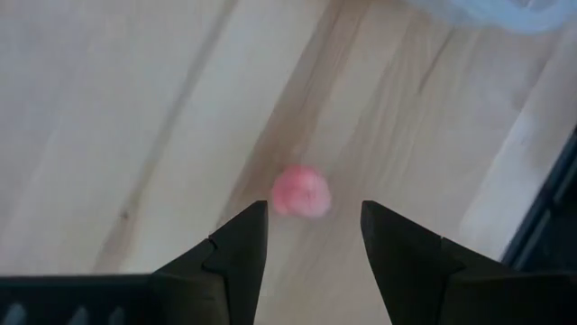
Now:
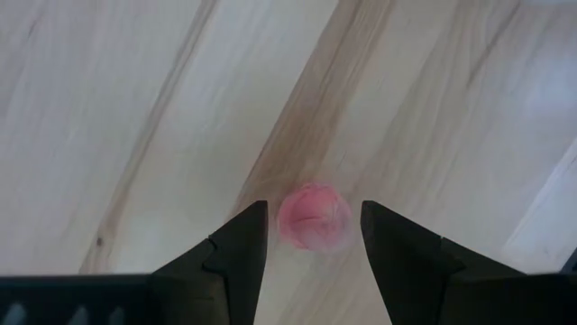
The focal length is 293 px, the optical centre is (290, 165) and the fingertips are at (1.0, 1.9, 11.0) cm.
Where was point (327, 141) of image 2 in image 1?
[309, 133]
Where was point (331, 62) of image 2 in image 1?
[311, 72]
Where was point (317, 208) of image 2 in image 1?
[302, 184]
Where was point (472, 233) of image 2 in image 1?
[432, 213]
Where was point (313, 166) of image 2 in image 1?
[298, 152]
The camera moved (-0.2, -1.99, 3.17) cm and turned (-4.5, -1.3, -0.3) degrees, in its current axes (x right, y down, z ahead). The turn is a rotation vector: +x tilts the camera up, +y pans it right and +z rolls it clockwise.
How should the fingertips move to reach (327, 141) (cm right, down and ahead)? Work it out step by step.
Match in image 1: (309, 133)
Lens distortion: small
Without the rotation = (309, 133) rotated by (4.5, 1.3, 0.3) degrees = (316, 110)
Parallax in y = 110 - 141 = -31 px
Pixels from centre = 110 - 165 = -55 px
Depth = (focal length × move down - pixels from centre × move ahead) / parallax = (293 × (-1.99) - (-55) × 3.17) / (-31) = (-583.07 - (-174.35)) / (-31) = -408.72 / (-31) = 13.2 cm
Right of the camera = (x - centre x) × depth / focal length = (327 - 290) × 13.2 / 293 = 1.7 cm
Down from the camera = (y - centre y) × depth / focal length = (141 - 165) × 13.2 / 293 = -1.1 cm
From the fingertips = (right, down, depth) - fingertips = (1.7, -1.1, 13.2) - (1.0, 1.9, 11.0) = (0.7, -3.0, 2.2) cm
If I closed now, would that point be between the fingertips? no
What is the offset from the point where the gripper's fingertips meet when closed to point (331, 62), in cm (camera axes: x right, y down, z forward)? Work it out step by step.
Match in image 1: (311, 72)
Lens distortion: small
Without the rotation = (311, 72) rotated by (4.5, 1.3, 0.3) degrees = (319, 46)
Parallax in y = 46 - 62 = -16 px
Pixels from centre = 46 - 165 = -119 px
Depth = (focal length × move down - pixels from centre × move ahead) / parallax = (293 × (-1.99) - (-119) × 3.17) / (-16) = (-583.07 - (-377.23)) / (-16) = -205.84 / (-16) = 12.9 cm
Right of the camera = (x - centre x) × depth / focal length = (331 - 290) × 12.9 / 293 = 1.8 cm
Down from the camera = (y - centre y) × depth / focal length = (62 - 165) × 12.9 / 293 = -4.5 cm
From the fingertips = (right, down, depth) - fingertips = (1.8, -4.5, 12.9) - (1.0, 1.9, 11.0) = (0.8, -6.4, 1.9) cm
If I closed now, would that point be between the fingertips? no
